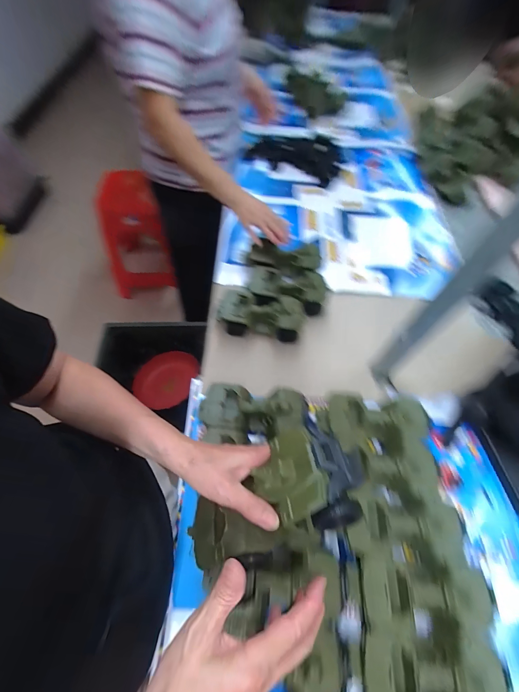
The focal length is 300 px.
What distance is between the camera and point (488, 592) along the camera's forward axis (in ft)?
1.381

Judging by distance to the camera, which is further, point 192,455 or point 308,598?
point 192,455

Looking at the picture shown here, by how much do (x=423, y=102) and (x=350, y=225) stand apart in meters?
0.596

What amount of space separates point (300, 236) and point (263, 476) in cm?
72.1

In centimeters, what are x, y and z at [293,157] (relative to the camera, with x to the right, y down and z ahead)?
(11.0, -61.8, 98.7)

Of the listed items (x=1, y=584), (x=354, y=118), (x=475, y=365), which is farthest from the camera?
(x=354, y=118)

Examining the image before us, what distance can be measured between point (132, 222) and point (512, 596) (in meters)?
1.541

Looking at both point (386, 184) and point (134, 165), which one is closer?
point (386, 184)

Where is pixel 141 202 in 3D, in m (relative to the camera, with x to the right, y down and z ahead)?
(-0.470, -0.573, 1.203)

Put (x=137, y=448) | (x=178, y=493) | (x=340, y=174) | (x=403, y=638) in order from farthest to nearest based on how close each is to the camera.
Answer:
1. (x=340, y=174)
2. (x=178, y=493)
3. (x=403, y=638)
4. (x=137, y=448)

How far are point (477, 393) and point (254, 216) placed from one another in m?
0.579

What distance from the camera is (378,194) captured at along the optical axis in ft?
3.079

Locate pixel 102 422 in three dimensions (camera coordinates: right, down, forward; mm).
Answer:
(-179, 88, 344)

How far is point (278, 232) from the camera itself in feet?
2.164

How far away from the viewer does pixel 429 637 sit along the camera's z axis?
0.418 m

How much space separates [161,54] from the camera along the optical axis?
1.869 ft

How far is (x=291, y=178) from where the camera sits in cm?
96.2

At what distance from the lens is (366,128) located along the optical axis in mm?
1134

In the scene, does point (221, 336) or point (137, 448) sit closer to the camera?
point (137, 448)

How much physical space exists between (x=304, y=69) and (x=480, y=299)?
1.290 m

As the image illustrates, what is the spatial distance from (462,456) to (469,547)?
145 mm

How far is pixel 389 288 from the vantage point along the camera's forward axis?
765 millimetres

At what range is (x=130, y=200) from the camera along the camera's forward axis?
1.293 metres
